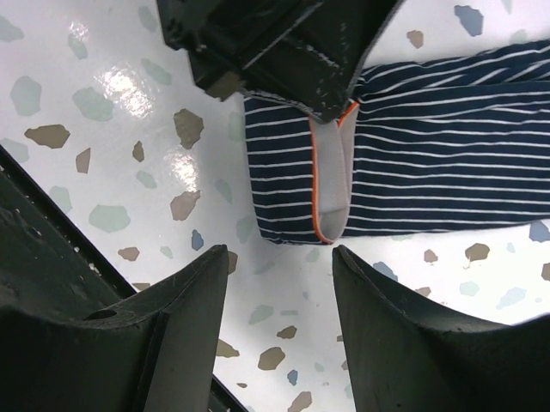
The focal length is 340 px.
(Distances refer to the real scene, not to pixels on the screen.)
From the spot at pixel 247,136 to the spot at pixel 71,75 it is 9.0 centimetres.
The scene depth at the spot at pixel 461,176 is 18.4 centimetres.
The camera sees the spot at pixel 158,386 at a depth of 6.8 centimetres.
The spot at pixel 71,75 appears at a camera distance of 16.2 centimetres.
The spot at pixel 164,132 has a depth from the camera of 17.3 centimetres.
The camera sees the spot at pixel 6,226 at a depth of 17.4 centimetres.
